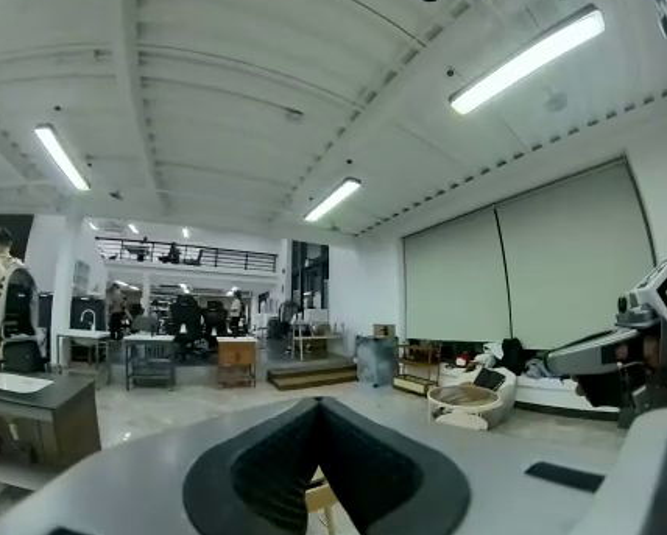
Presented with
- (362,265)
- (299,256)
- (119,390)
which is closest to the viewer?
(119,390)

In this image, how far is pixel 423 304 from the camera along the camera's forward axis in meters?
3.884

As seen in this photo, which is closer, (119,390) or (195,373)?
(119,390)

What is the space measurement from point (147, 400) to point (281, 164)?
11.377ft

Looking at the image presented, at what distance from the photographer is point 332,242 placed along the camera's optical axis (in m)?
4.919

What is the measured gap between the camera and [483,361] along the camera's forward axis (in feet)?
8.563

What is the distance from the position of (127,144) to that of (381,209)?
370.5 cm

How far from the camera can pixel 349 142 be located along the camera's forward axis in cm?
212.6

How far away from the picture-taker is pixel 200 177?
2727 millimetres

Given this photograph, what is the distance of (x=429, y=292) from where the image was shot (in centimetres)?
381.1

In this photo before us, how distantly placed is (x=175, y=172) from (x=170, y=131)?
77.6 centimetres

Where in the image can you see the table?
(314,501)

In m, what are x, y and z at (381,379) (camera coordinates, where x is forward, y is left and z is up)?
(3.584, -0.803, -1.837)

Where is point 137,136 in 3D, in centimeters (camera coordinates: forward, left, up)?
(159.4, 174.3, 123.8)

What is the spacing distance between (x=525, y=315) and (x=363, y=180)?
2739 millimetres

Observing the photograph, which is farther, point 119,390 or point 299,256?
point 299,256

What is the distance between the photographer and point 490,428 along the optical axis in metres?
1.786

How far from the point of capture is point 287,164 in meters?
2.679
